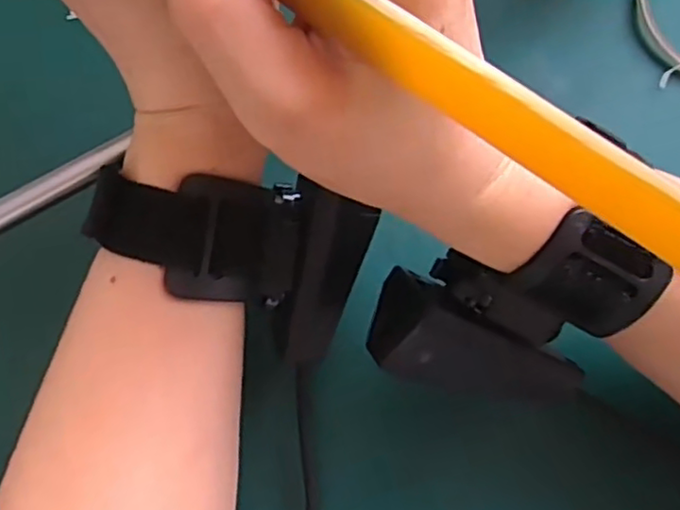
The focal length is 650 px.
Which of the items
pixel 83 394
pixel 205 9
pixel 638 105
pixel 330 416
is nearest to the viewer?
pixel 205 9

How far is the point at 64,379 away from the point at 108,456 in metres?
0.026

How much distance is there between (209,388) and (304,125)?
0.096 meters

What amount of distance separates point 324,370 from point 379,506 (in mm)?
61

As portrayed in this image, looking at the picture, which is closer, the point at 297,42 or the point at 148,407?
the point at 297,42

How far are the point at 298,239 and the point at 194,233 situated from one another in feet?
0.149

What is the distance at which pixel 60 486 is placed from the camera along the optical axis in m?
0.182

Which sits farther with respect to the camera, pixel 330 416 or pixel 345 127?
pixel 330 416

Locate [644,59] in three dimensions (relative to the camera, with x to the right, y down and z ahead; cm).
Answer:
(14.4, -9.3, 29.8)

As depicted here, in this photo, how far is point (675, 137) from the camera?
0.986ft

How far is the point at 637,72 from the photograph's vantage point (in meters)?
0.297

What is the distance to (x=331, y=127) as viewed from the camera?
0.139 m

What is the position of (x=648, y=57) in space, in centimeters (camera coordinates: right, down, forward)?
(14.6, -9.4, 29.8)

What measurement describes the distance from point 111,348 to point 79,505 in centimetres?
4.0

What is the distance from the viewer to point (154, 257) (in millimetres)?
188

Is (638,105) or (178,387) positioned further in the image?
(638,105)

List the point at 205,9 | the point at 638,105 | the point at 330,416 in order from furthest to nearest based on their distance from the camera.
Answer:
the point at 638,105 > the point at 330,416 > the point at 205,9

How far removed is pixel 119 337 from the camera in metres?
0.187

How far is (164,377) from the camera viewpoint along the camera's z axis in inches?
7.45

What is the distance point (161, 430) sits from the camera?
0.617 ft

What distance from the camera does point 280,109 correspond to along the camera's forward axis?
0.442ft

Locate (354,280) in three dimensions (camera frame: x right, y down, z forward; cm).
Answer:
(0.5, 0.9, 24.3)
